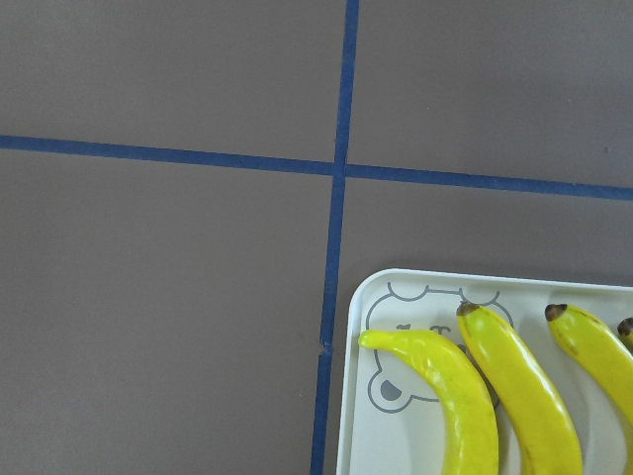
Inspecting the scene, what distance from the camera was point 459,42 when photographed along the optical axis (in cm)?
35.2

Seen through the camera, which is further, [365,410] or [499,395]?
[365,410]

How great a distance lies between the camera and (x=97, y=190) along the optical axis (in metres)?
0.345

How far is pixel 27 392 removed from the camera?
34.4 cm

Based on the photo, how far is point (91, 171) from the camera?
345 millimetres

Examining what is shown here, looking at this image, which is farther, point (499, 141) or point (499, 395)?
point (499, 141)

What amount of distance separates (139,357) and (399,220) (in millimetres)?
222

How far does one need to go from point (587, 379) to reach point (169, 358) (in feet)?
1.058

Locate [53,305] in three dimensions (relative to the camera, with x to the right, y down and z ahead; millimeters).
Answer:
(-197, 49, 344)

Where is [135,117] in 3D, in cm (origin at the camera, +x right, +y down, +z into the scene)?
(-13.7, -9.2, 34.5)

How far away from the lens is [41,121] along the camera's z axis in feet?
1.125

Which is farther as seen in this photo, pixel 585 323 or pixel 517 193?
pixel 517 193

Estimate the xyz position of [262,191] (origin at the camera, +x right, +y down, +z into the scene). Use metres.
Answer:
(-0.041, -0.037, 0.349)

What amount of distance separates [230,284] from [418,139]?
181 millimetres

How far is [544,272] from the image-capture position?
357 millimetres

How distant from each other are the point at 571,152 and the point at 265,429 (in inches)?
12.49

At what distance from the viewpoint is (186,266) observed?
34.7cm

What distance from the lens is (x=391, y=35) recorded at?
351 mm

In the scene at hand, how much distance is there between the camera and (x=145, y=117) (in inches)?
13.60

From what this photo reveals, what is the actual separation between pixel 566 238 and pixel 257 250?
23.9 centimetres

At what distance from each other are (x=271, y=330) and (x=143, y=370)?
101mm
